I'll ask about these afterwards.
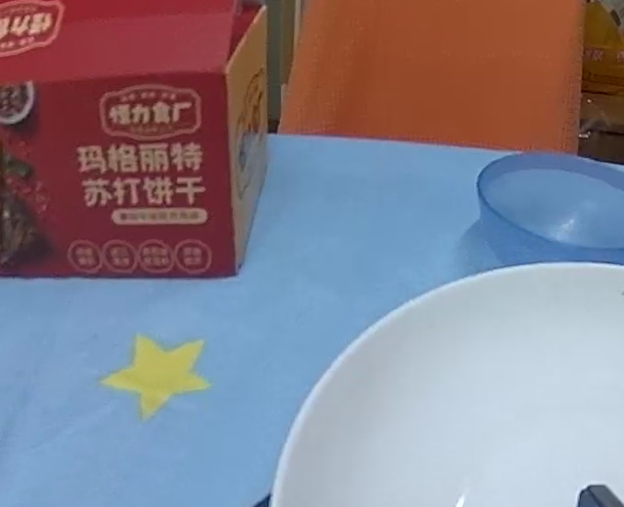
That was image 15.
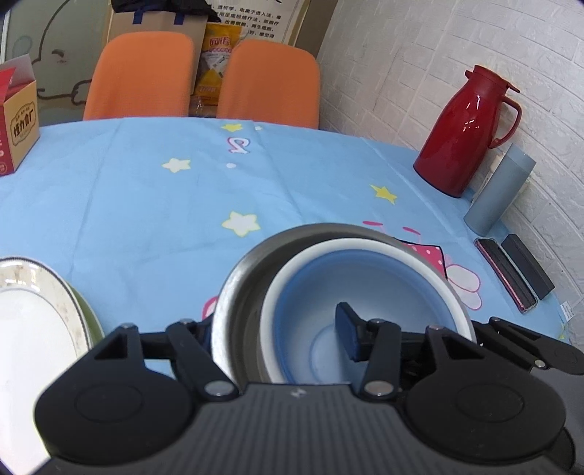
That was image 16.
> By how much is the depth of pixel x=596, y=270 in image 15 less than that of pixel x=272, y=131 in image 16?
11.0 inches
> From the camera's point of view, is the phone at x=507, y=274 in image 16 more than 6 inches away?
yes
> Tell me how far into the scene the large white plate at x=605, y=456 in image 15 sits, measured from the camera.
around 6.4 inches
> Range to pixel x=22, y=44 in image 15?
around 11.6 inches
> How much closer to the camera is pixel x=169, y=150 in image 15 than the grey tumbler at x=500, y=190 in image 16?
2.6 inches
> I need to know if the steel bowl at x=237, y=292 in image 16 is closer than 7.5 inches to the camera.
yes
